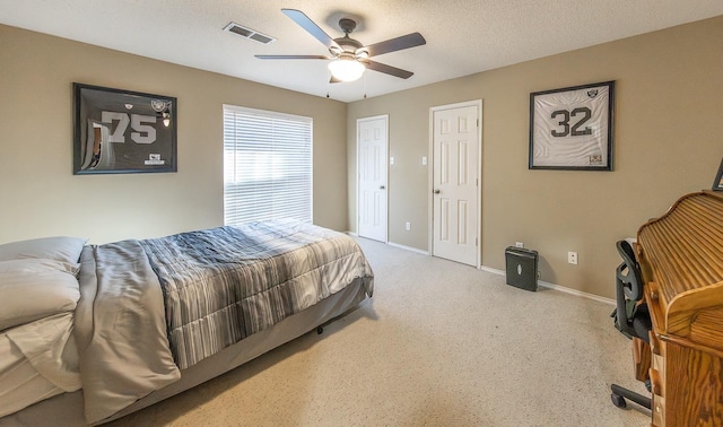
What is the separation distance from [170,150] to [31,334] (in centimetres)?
278

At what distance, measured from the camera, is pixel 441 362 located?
2.17 meters

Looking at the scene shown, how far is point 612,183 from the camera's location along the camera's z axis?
119 inches

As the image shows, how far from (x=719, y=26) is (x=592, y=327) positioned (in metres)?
2.58

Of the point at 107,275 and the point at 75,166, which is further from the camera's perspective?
the point at 75,166

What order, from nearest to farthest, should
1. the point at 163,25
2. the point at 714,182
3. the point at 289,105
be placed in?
the point at 714,182 → the point at 163,25 → the point at 289,105

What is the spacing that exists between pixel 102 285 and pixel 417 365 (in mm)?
1933

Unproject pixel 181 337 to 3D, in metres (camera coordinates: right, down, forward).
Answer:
(-0.96, 0.66, 1.68)

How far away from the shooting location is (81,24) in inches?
106

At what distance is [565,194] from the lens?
3.33 meters

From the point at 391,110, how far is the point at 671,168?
341 cm

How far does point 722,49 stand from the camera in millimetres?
2467

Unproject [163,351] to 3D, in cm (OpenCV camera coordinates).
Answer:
(-100, 70, 159)

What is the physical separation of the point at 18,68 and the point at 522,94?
489cm

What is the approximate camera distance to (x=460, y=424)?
164cm

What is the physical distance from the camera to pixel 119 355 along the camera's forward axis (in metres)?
1.48

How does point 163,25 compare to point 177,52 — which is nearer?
point 163,25

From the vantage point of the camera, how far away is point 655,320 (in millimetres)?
975

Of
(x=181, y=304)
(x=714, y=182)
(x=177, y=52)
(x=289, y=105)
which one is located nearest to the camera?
(x=181, y=304)

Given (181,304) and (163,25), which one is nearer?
(181,304)

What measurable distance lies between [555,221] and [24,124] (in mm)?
5240

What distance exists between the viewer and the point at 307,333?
2.54 metres

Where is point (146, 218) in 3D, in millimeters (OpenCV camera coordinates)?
(-2449, 58, 3582)
